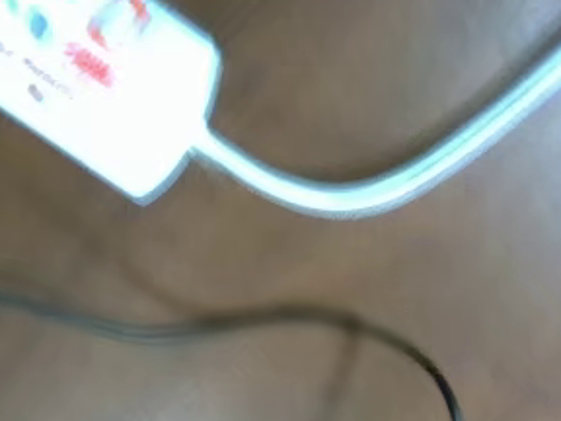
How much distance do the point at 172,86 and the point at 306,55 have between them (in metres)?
0.06

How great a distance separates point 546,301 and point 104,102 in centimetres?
21.4

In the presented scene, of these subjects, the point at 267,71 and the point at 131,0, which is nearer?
the point at 131,0

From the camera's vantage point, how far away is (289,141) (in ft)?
0.90

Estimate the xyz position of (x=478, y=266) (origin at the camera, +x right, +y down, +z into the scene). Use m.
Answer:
(0.085, 0.025, 0.302)

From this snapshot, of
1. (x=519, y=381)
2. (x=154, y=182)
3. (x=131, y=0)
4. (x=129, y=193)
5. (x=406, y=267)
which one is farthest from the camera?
(x=519, y=381)

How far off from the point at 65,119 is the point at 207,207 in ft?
0.25

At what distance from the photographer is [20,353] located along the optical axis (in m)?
0.30

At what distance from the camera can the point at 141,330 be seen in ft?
0.99

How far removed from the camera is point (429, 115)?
0.28 m

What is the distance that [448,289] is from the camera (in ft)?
1.00

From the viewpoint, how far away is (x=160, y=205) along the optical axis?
279 mm

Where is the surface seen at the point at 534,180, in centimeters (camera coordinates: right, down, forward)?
(10.3, -1.2, 29.0)

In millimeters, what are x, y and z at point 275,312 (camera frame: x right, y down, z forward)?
(-3, 48, 303)

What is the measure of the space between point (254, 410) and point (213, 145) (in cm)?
14.3

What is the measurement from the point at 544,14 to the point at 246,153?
123mm

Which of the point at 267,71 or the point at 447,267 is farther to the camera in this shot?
the point at 447,267

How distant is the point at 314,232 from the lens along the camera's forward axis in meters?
0.29

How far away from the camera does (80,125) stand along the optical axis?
238mm

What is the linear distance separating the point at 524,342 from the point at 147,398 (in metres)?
0.18

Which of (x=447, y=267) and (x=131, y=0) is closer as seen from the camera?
(x=131, y=0)

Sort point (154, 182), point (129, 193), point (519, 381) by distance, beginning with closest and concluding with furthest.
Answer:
point (154, 182) → point (129, 193) → point (519, 381)

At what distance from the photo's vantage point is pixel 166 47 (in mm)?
233
